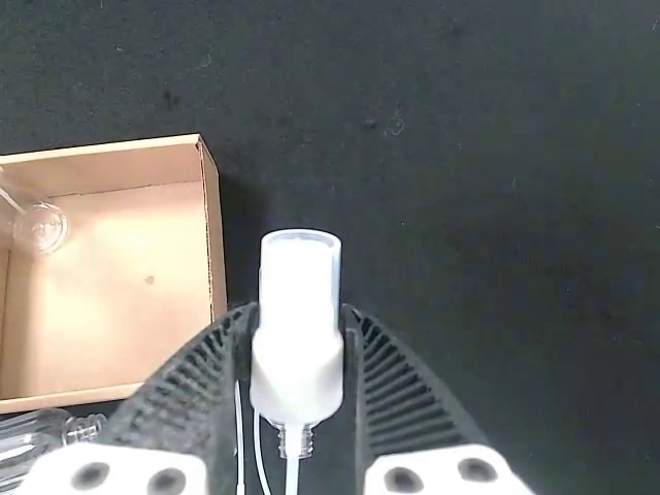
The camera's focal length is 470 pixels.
distance camera point column 383, row 94
a. 7.8 inches b. 13.5 inches
b

How far are point column 553, row 288 and point column 605, row 70 from each other?
a. 6.6 inches b. 13.6 inches c. 28.2 inches
a

Now determine: point column 62, row 456 or point column 605, row 70, which is farther from the camera?
a. point column 605, row 70 b. point column 62, row 456
a

Point column 391, row 275 vs point column 299, row 56, which is nearer the lens?
a. point column 299, row 56 b. point column 391, row 275
b

Which is farther from the spot the photo was taken from, point column 553, row 288 or point column 464, row 15?
a. point column 553, row 288 b. point column 464, row 15
b

Any idea how far point column 383, row 94 is from point column 299, row 56?
a. 4.1 inches b. 2.8 inches c. 5.9 inches d. 1.9 inches
b

